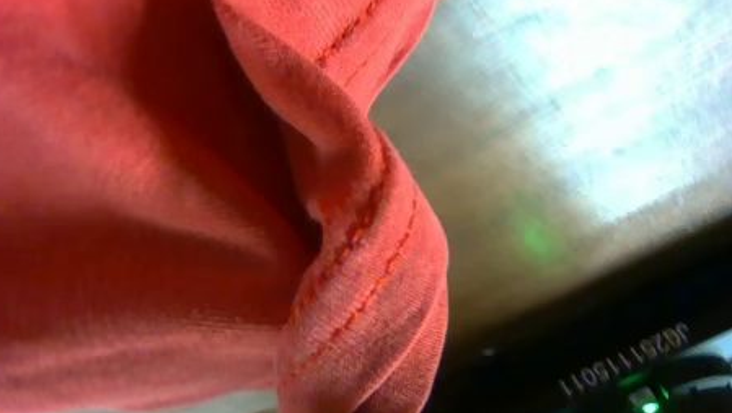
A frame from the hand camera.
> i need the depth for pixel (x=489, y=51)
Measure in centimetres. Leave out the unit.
10.5
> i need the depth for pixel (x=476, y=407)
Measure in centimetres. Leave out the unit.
18.4
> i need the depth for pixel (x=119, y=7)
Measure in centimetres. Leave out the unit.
7.5
